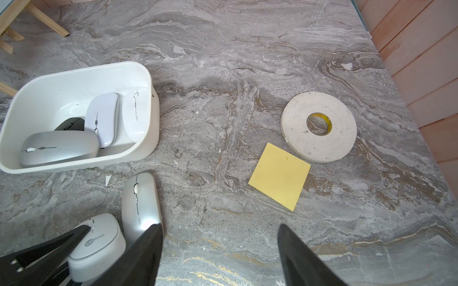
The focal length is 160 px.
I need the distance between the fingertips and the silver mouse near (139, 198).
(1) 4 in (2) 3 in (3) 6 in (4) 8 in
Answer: 4
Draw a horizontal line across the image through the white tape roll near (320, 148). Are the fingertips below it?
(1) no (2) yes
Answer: 2
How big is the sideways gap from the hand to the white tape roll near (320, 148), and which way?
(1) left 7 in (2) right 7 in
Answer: 2
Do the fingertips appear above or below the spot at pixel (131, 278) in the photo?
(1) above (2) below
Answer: 1
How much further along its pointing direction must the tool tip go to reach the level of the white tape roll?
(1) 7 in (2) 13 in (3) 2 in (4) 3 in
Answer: 1
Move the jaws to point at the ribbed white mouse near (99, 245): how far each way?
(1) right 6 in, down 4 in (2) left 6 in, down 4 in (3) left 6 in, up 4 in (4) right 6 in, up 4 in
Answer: 2
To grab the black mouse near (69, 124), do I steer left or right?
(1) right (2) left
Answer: 2
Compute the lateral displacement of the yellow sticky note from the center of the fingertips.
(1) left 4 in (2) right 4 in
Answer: 2
